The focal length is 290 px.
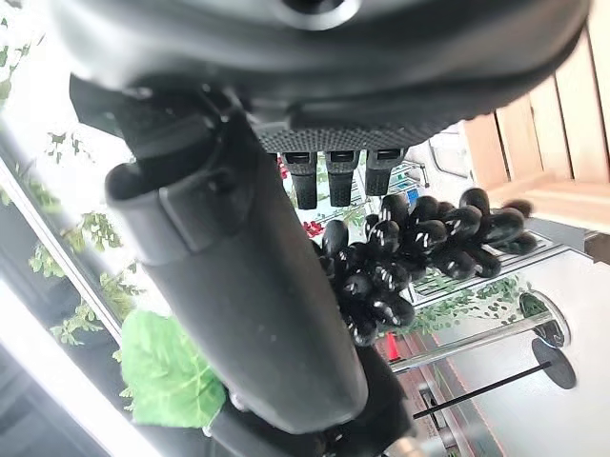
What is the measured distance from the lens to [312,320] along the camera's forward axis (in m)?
0.08

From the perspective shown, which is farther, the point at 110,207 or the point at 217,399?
the point at 217,399

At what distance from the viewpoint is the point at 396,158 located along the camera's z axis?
0.381 feet

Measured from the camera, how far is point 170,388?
177 mm

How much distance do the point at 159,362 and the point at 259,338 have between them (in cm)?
14.4

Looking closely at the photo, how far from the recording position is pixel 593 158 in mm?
403

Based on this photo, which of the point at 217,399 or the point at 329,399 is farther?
the point at 217,399

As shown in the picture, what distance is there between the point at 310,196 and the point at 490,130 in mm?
473

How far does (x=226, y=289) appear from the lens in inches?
2.45

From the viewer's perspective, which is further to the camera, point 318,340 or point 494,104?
point 318,340

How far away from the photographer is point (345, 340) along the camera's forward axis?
9.2 centimetres

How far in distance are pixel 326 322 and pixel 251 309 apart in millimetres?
25

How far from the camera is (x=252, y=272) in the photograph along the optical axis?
63 mm

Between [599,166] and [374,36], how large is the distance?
0.56 metres

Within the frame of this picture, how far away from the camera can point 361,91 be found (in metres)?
0.05

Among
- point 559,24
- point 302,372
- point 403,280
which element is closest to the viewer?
point 559,24

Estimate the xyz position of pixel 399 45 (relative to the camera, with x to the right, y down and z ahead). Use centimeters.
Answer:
(1.4, -2.8, 4.1)

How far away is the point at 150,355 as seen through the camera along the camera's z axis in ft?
0.58

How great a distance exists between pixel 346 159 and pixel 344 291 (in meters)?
0.07

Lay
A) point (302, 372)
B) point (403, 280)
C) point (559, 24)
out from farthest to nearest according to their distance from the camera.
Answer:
point (403, 280), point (302, 372), point (559, 24)

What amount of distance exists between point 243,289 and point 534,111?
23.80 inches

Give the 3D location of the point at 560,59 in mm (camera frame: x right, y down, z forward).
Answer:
(45, -31, 48)

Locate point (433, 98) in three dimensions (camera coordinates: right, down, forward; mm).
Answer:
(23, -25, 51)
